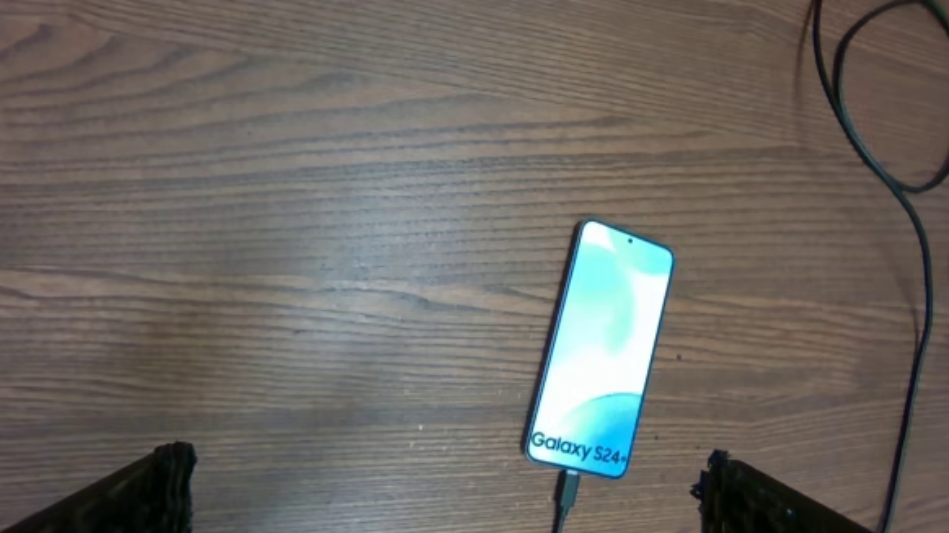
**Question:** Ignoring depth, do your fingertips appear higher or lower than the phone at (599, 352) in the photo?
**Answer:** The fingertips are lower in the photo.

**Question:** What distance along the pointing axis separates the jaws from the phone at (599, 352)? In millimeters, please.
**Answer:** 217 mm from the fingertips.

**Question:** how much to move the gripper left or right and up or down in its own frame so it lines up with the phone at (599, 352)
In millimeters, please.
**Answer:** Go 91 mm to the right and 110 mm down.

